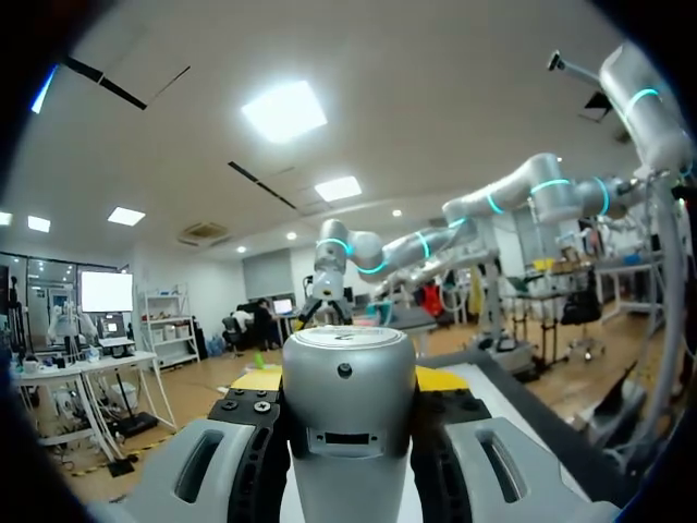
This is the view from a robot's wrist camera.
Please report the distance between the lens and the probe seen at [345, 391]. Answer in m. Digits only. 0.07
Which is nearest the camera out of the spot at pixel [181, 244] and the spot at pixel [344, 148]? spot at pixel [344, 148]
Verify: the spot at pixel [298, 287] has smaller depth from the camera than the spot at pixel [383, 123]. no
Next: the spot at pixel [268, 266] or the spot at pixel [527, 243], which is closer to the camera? spot at pixel [527, 243]
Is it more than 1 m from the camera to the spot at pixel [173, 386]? yes
